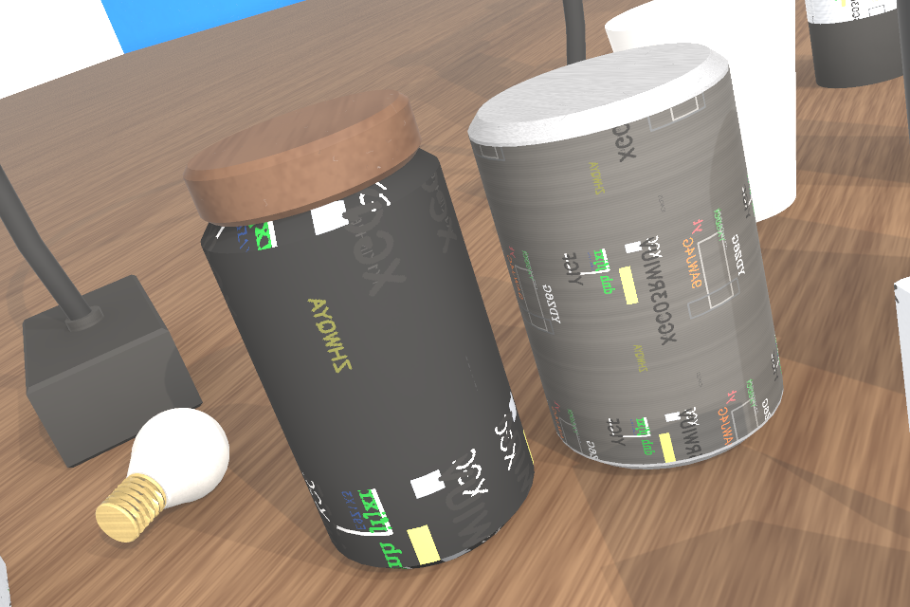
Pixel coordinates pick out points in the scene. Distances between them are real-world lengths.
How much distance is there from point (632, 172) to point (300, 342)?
93mm

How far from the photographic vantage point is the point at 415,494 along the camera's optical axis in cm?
23.7

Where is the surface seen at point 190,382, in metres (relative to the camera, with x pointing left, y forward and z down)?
(0.118, 0.394, 0.035)

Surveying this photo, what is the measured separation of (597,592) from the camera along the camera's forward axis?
0.226m

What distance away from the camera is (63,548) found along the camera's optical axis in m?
0.323

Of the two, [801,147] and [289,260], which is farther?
[801,147]

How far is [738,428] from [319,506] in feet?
0.404

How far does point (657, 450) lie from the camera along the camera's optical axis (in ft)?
0.838

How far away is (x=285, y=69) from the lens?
1.624 m

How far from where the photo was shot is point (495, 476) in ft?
0.811

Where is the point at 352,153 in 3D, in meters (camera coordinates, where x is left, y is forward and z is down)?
(0.024, 0.207, -0.035)

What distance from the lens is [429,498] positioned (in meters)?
0.238

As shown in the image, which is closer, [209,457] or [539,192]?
[539,192]

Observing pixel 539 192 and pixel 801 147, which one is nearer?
pixel 539 192

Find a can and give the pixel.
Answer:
[634,252]

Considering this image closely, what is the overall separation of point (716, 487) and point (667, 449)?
17mm

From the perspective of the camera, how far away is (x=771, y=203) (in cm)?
39.9
